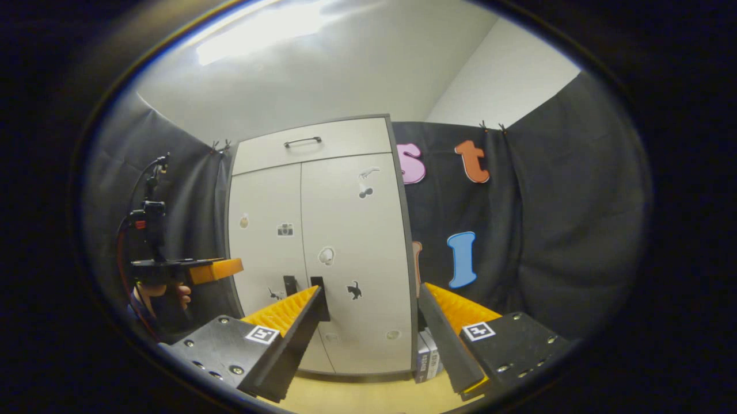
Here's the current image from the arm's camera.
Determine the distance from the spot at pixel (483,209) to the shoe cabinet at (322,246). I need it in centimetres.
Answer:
77.8
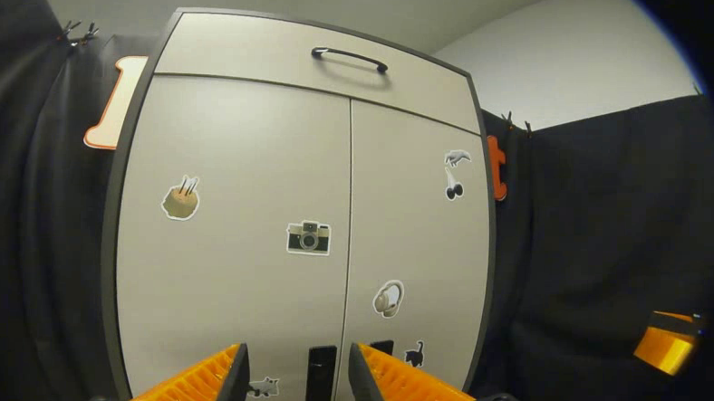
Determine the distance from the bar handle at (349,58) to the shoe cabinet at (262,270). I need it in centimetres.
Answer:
36.9
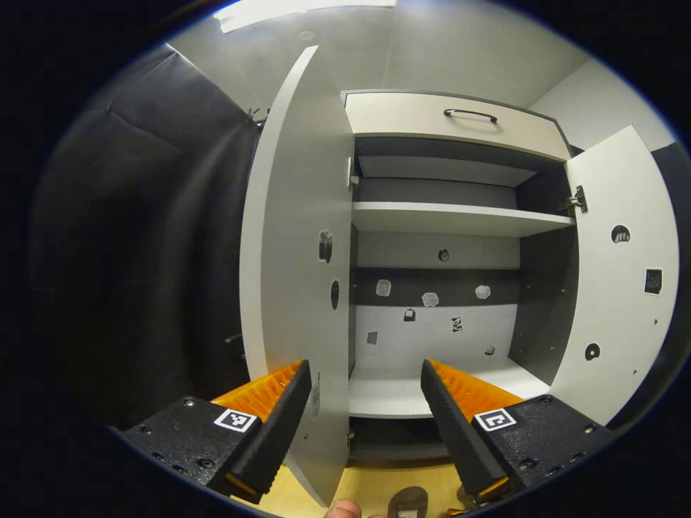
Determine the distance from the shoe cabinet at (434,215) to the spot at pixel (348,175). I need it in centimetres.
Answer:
17.8
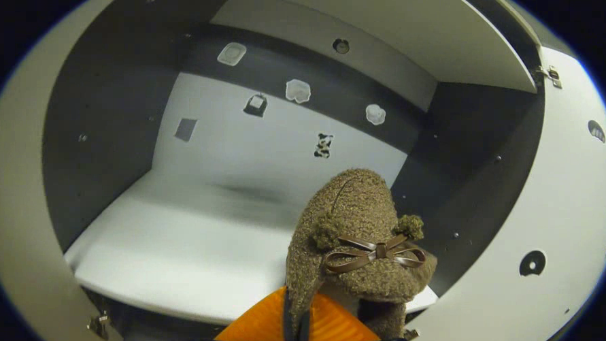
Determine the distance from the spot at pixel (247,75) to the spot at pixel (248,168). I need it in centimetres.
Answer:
18.8
